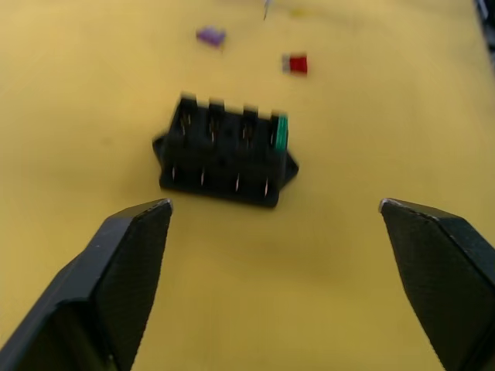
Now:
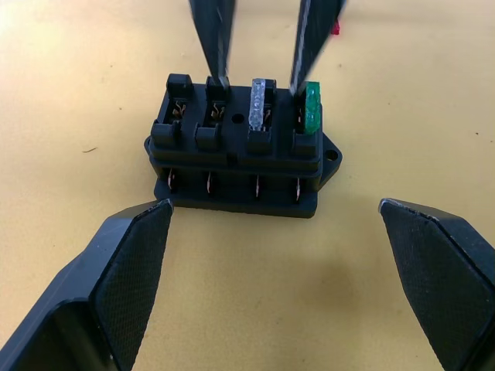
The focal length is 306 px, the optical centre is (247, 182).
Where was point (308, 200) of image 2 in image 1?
[273, 197]
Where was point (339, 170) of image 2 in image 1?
[296, 177]
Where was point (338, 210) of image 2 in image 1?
[293, 206]
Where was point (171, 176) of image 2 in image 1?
[174, 169]
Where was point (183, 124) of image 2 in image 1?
[189, 131]
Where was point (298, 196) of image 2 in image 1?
[266, 193]
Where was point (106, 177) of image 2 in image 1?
[119, 167]
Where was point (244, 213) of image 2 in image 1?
[225, 203]
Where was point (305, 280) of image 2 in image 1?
[266, 253]
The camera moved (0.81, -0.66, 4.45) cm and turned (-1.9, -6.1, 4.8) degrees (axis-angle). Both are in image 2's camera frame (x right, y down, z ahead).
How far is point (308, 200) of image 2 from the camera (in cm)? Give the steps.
Same point in image 1: (273, 197)
Lens distortion: small
Without the rotation = (273, 197) rotated by (1.9, 6.1, -4.8) degrees = (307, 183)
Shift in y = 183 - 200 = -17 px
Pixels from centre = 183 - 182 = 1 px
Depth = (focal length * move down - pixels from centre * move ahead) / shift = (306 * (-0.66) - 1 * 4.45) / (-17) = (-201.96 - 4.45) / (-17) = -206.41 / (-17) = 12.1 cm
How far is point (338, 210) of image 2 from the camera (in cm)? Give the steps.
Same point in image 1: (293, 206)
Lens distortion: small
Without the rotation = (293, 206) rotated by (1.9, 6.1, -4.8) degrees = (328, 191)
Shift in y = 191 - 210 = -19 px
Pixels from centre = 191 - 182 = 9 px
Depth = (focal length * move down - pixels from centre * move ahead) / shift = (306 * (-0.66) - 9 * 4.45) / (-19) = (-201.96 - 40.05) / (-19) = -242.01 / (-19) = 12.7 cm
